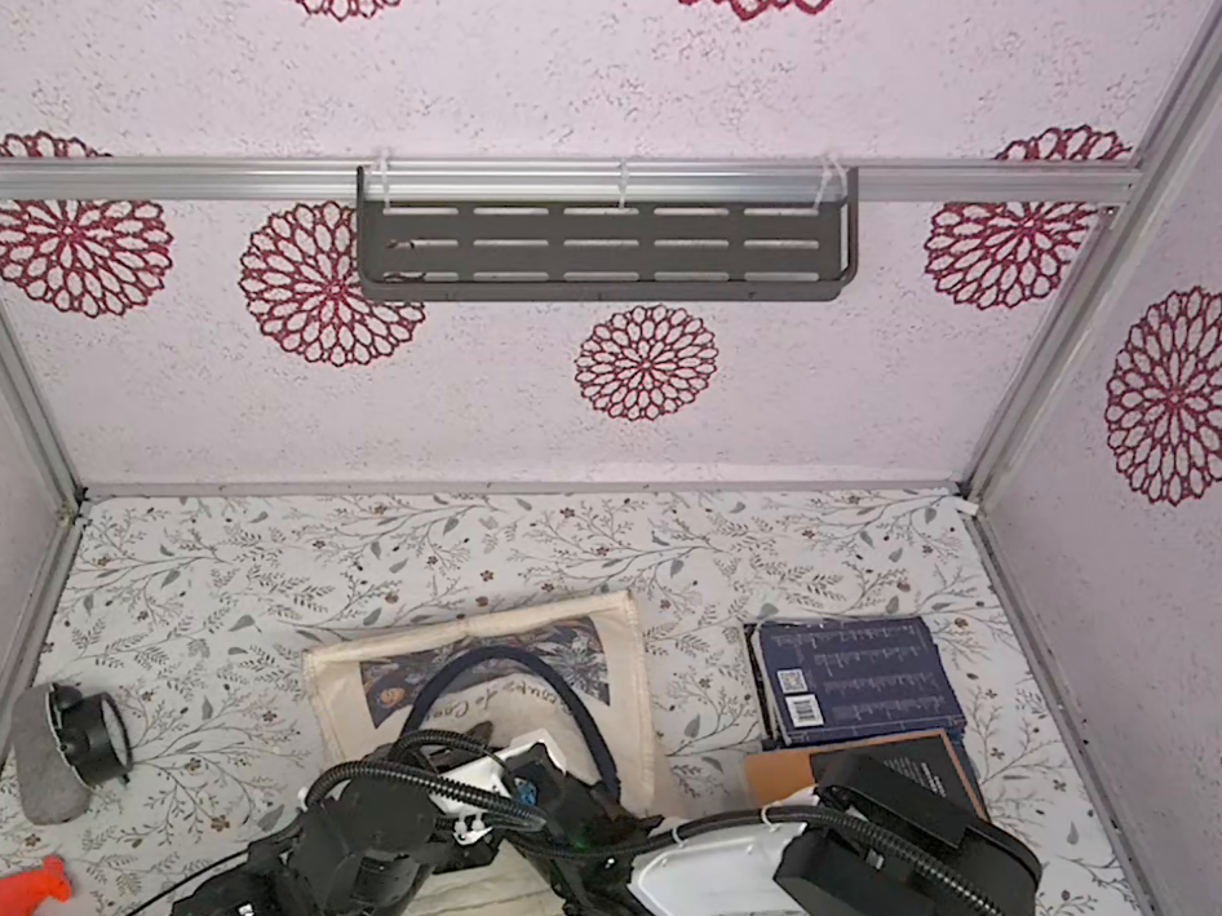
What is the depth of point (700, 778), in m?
0.980
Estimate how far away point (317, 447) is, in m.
1.231
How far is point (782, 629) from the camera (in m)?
1.019
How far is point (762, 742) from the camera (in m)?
0.995
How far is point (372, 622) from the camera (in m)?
1.108
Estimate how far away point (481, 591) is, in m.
1.140
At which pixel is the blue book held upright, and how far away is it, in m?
(811, 675), 0.996 m
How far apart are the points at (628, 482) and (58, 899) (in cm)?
82.0
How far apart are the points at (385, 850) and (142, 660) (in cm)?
64.2
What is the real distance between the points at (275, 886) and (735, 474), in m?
0.893
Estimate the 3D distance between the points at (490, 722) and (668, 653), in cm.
40.0
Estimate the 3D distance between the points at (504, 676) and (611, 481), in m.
0.530
